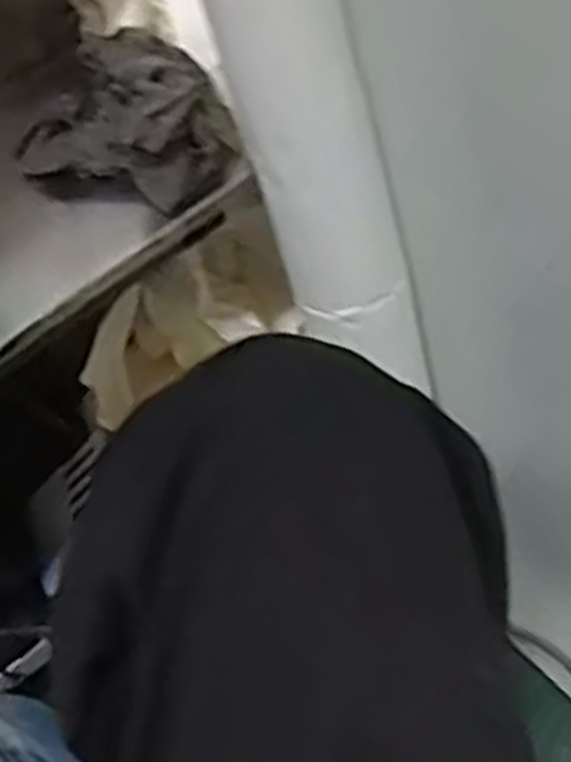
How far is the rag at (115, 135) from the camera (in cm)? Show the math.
Opposite edges: (77, 53), (240, 155)
Real size ≈ 10.7 cm
Apparent size = sqrt((240 - 77)^2 + (155 - 53)^2) = 192 px
Focal length ≈ 1050 px
Distance = focal length * real size / apparent size = 1050 * 10.7 / 192 = 58.5 cm
